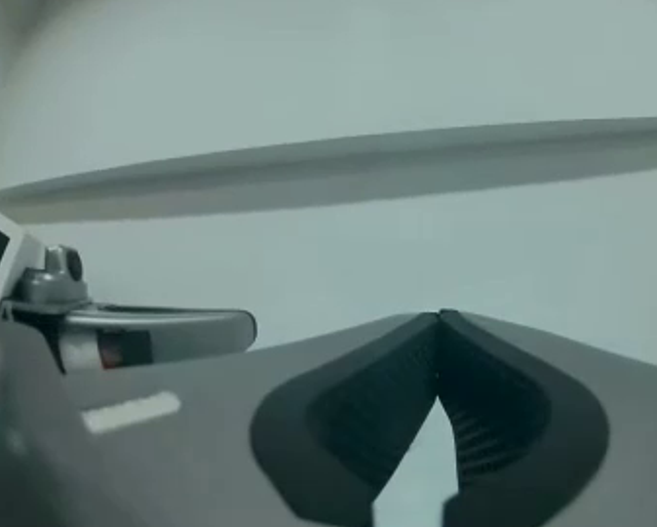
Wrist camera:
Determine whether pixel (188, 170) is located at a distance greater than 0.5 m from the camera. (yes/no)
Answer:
yes
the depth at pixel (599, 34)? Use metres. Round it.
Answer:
roughly 0.54 m
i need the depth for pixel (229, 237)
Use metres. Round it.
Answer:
roughly 1.11 m
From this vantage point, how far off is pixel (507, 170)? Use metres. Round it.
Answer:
roughly 0.81 m
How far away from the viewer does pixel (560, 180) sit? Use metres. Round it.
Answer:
roughly 0.75 m
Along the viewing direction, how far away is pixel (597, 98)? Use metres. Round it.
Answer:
roughly 0.57 m
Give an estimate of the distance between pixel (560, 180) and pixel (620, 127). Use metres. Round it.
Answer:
roughly 0.33 m
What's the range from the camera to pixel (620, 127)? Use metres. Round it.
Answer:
roughly 0.60 m
